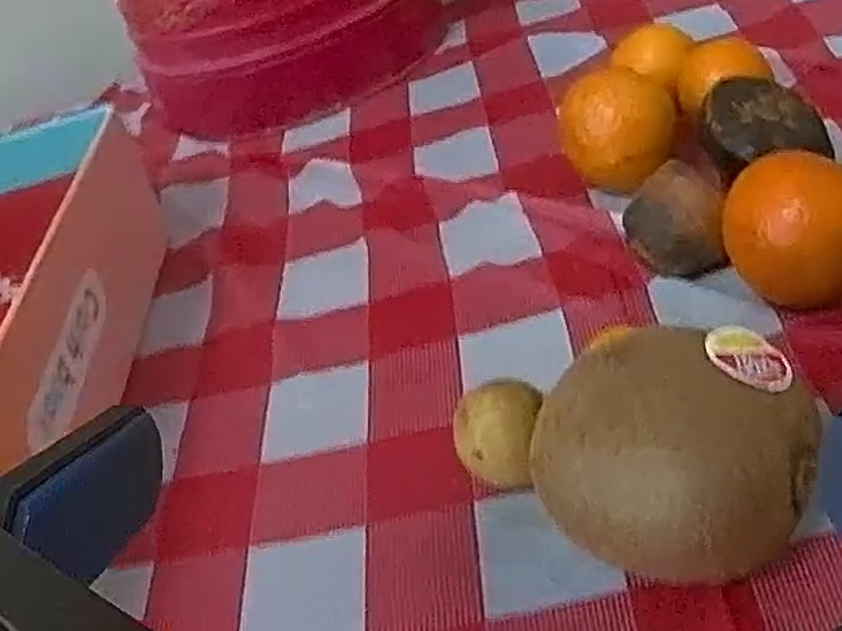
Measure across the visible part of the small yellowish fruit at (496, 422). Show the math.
True size ~ 2.4 cm
Opposite edges: (487, 487), (503, 379)
Apparent size = sqrt((503 - 487)**2 + (487 - 379)**2) = 109 px
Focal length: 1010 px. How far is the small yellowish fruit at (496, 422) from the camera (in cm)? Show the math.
Depth = focal length * true size / apparent size = 1010 * 2.4 / 109 = 22.2 cm
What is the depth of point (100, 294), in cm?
28.5
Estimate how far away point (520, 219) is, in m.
0.31
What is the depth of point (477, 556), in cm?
20.6
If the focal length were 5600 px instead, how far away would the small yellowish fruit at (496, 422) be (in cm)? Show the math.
Depth = focal length * true size / apparent size = 5600 * 2.4 / 109 = 123.3 cm
